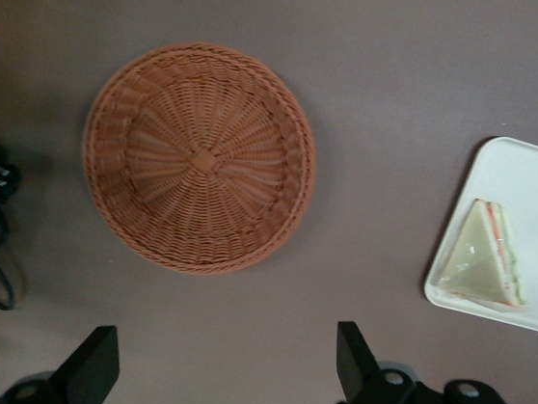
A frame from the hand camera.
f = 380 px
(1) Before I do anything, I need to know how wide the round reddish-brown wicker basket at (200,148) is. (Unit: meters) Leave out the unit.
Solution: 0.291
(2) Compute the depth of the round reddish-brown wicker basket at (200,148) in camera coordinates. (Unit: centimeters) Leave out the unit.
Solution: 50.9
